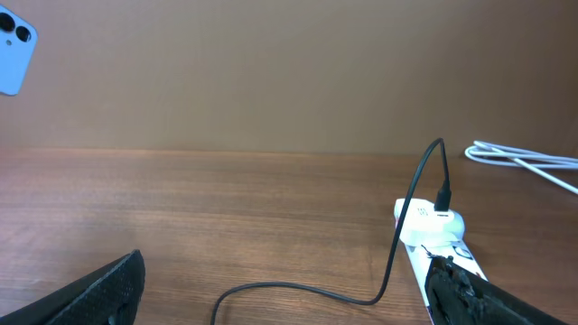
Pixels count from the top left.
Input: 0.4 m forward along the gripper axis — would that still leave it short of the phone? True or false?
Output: false
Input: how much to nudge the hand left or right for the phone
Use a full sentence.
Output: For the fingers to line up with the phone, the hand should shift 0.228 m to the left.
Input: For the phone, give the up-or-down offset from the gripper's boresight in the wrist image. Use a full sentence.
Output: Relative to where the jaws point in the wrist view, the phone is 0.065 m up.
